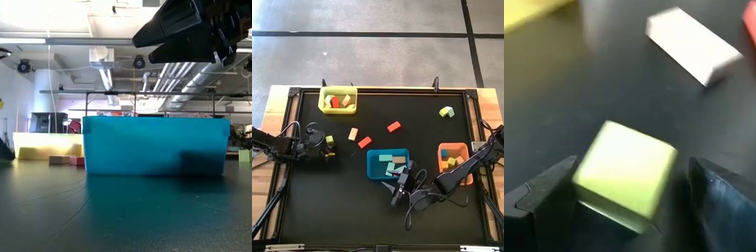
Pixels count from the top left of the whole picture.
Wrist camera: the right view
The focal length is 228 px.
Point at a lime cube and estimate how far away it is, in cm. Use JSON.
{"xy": [625, 174], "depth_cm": 8.8}
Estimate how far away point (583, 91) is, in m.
0.144
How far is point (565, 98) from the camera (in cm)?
14.1
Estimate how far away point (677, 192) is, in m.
0.111
